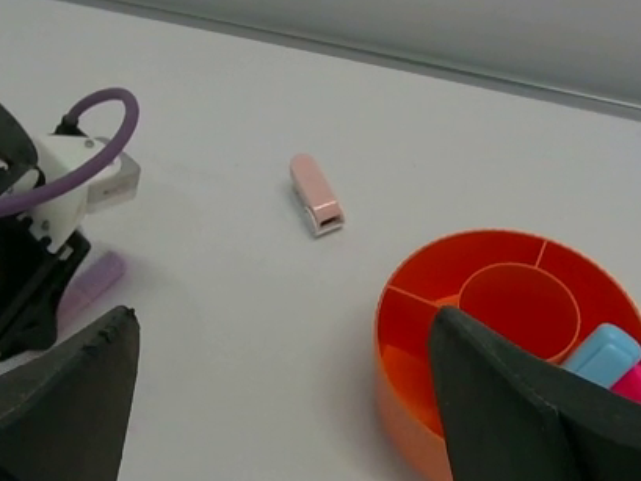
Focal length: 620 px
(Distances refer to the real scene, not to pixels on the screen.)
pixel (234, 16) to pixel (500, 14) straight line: 33.1 cm
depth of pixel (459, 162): 55.5 cm
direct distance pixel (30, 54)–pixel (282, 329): 49.0 cm
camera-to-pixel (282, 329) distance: 45.9 cm
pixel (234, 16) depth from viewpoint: 77.1 cm
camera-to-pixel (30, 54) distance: 70.3 cm
